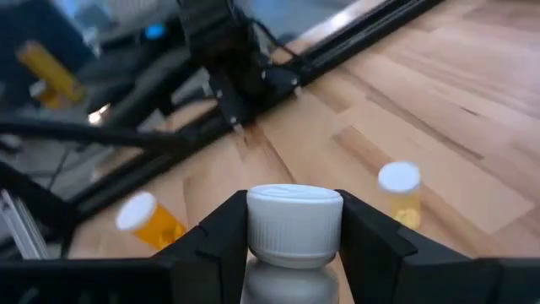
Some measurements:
The 3D distance between the white-capped bottle @ (293,221) and the spot at (186,239) comes to 1.3 inches.
From the camera's viewpoint, the closer of the spot at (187,182) and the white-capped bottle @ (293,221) is the white-capped bottle @ (293,221).
Seen from the camera, the spot at (197,131) lies at a depth of 16.8 inches.
The spot at (463,91) appears at a camera distance of 11.4 inches.
The photo places the spot at (300,181) at a depth of 11.9 inches.
By my estimate, the spot at (186,239) is 2.6 inches from the camera.
The spot at (225,214) has a depth from the camera of 3.2 inches.
